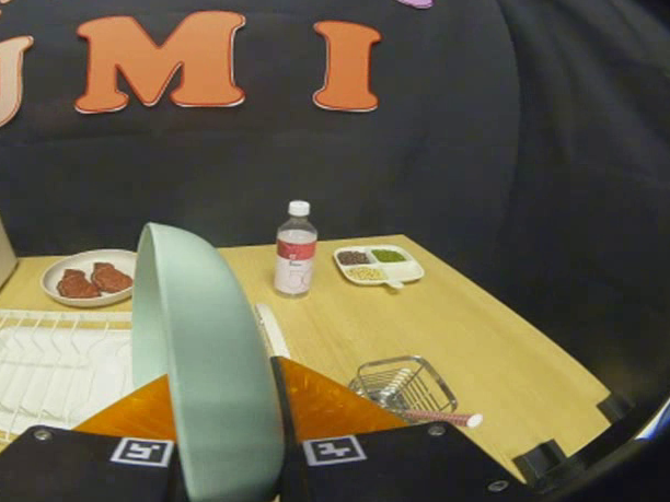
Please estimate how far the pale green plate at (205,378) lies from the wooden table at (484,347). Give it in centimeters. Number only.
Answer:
51.6
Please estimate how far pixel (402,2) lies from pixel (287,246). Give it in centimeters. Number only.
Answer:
67.5
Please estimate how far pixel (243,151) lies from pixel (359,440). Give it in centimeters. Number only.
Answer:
66.7
